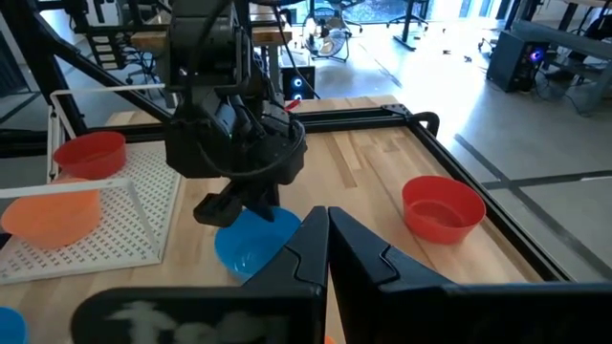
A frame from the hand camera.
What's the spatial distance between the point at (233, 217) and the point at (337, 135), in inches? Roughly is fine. 16 inches
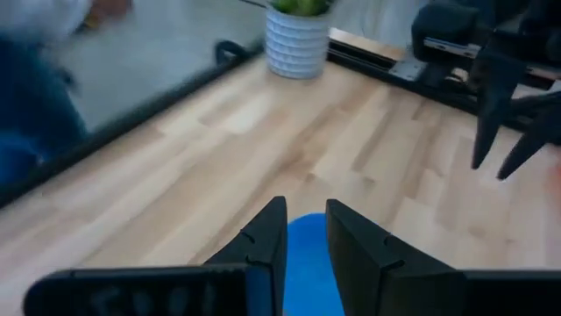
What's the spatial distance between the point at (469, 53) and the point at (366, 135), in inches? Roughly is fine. 10 inches
